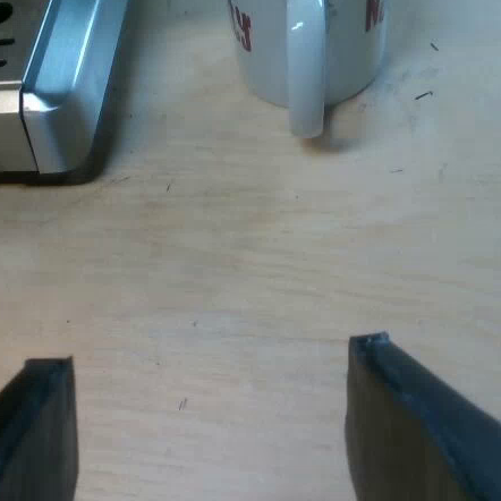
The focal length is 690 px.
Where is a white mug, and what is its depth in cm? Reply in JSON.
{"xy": [306, 14], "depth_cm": 29.3}
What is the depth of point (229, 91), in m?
0.391
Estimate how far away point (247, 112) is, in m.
0.379
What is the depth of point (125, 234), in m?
0.348
